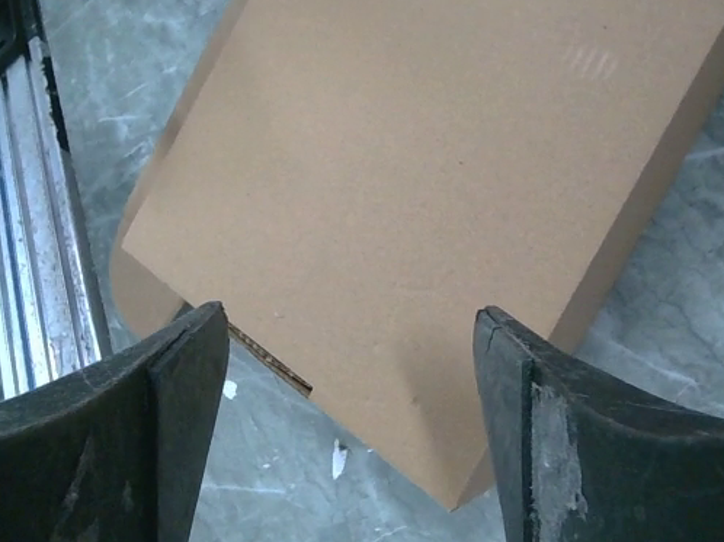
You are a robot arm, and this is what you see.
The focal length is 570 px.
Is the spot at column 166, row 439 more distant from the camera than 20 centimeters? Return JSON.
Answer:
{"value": false}
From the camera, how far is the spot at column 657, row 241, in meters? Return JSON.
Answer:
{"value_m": 0.212}
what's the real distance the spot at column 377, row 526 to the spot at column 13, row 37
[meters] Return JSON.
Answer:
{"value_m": 0.439}
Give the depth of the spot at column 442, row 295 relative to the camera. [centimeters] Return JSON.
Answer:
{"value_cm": 18.2}
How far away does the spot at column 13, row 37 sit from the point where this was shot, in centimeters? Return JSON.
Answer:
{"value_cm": 43.2}
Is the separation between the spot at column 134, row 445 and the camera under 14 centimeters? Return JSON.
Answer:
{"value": true}
